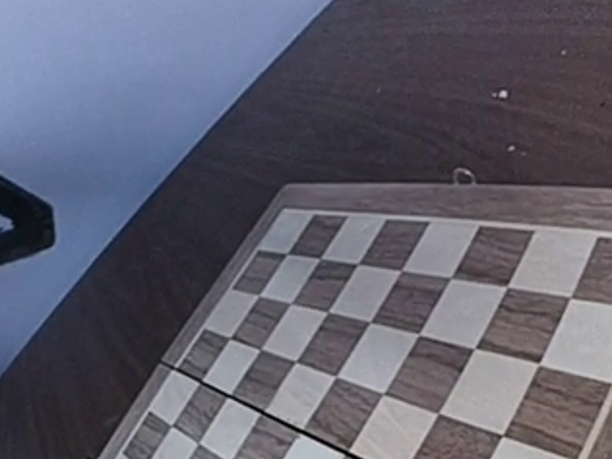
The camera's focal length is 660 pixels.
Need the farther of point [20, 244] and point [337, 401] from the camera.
point [337, 401]
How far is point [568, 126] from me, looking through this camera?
33.7 cm
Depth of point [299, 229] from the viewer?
39.1 cm
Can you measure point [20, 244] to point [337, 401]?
14.8 cm
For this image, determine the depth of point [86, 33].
65.2 cm
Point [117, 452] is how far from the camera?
35.8 cm
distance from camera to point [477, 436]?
22.1 cm
